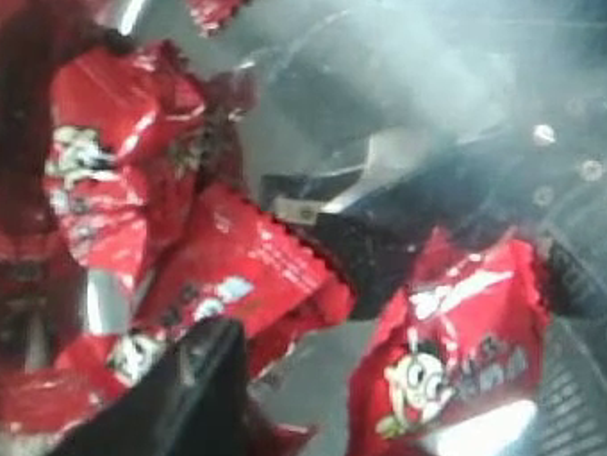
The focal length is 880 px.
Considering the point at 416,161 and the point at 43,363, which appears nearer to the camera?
the point at 416,161

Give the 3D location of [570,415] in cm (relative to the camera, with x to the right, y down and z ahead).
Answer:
(3.1, 2.2, 10.1)

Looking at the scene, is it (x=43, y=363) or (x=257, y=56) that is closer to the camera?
(x=257, y=56)

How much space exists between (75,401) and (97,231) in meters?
0.04

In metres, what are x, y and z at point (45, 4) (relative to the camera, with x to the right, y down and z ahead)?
(-0.039, -0.034, 0.136)

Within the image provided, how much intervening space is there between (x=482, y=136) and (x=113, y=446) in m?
0.07

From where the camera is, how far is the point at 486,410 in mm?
136

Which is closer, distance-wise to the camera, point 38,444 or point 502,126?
point 502,126

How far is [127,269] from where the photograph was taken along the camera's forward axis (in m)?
0.14

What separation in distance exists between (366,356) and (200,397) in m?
0.04

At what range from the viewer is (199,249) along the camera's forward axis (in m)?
0.14

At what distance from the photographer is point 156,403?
0.09 m

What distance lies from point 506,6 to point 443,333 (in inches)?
1.98

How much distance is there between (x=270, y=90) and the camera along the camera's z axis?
0.472ft

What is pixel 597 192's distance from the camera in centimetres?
13.3

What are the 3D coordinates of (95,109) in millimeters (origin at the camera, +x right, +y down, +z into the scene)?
(-31, -18, 135)

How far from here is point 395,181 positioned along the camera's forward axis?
0.14 m

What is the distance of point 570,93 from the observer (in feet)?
0.43

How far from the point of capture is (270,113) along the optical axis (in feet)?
0.47

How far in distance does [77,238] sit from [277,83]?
39 millimetres
